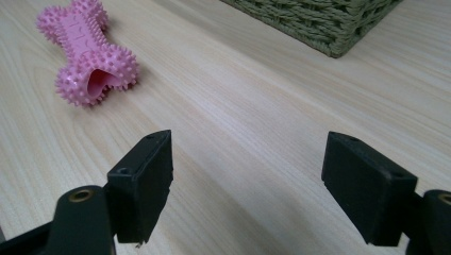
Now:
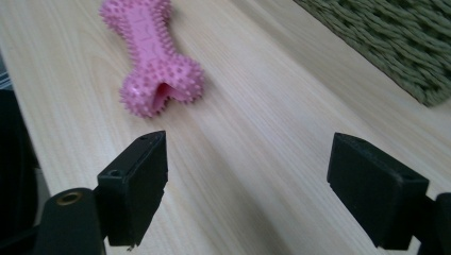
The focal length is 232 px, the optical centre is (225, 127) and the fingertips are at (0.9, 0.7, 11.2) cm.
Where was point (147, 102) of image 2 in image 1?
[81, 87]
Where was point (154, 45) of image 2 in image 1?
[87, 40]
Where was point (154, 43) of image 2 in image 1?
[87, 39]
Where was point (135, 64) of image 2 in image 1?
[69, 58]
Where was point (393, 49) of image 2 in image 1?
[295, 15]
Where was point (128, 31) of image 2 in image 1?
[62, 34]
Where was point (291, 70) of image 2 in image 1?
[219, 50]
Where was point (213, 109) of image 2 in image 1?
[150, 91]
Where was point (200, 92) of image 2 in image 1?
[134, 76]
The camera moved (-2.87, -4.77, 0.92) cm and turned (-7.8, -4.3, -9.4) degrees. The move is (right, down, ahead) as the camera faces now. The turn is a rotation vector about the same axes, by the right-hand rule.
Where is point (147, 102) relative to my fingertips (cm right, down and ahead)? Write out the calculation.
Same point in image 1: (81, 87)
Lens distortion: small
Without the rotation = (81, 87) rotated by (7.8, 4.3, 9.4) degrees = (110, 34)
Shift in y = 34 − 102 = -68 px
Pixels from centre = 34 − 127 = -93 px
Depth = (focal length × move down − pixels from centre × move ahead) ÷ shift = (232 × (-4.77) − (-93) × 0.92) ÷ (-68) = (-1106.64 − (-85.56)) ÷ (-68) = -1021.08 ÷ (-68) = 15.0 cm
Right of the camera = (x − centre x) × depth ÷ focal length = (147 − 225) × 15.0 ÷ 232 = -5.0 cm
Down from the camera = (y − centre y) × depth ÷ focal length = (102 − 127) × 15.0 ÷ 232 = -1.6 cm
Offset = (right, down, depth) − fingertips = (-5.0, -1.6, 15.0) − (0.9, 0.7, 11.2) = (-5.9, -2.3, 3.8) cm
If I closed now, would that point be between the fingertips? no
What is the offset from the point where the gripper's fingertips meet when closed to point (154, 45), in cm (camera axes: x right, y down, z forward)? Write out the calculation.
Same point in image 1: (87, 40)
Lens distortion: small
Without the rotation = (87, 40) rotated by (7.8, 4.3, 9.4) degrees = (120, -15)
Shift in y = -15 − 45 = -60 px
Pixels from centre = -15 − 127 = -142 px
Depth = (focal length × move down − pixels from centre × move ahead) ÷ shift = (232 × (-4.77) − (-142) × 0.92) ÷ (-60) = (-1106.64 − (-130.64)) ÷ (-60) = -976 ÷ (-60) = 16.3 cm
Right of the camera = (x − centre x) × depth ÷ focal length = (154 − 225) × 16.3 ÷ 232 = -5.0 cm
Down from the camera = (y − centre y) × depth ÷ focal length = (45 − 127) × 16.3 ÷ 232 = -5.8 cm
Offset = (right, down, depth) − fingertips = (-5.0, -5.8, 16.3) − (0.9, 0.7, 11.2) = (-5.9, -6.5, 5.1) cm
If I closed now, would that point be between the fingertips? no
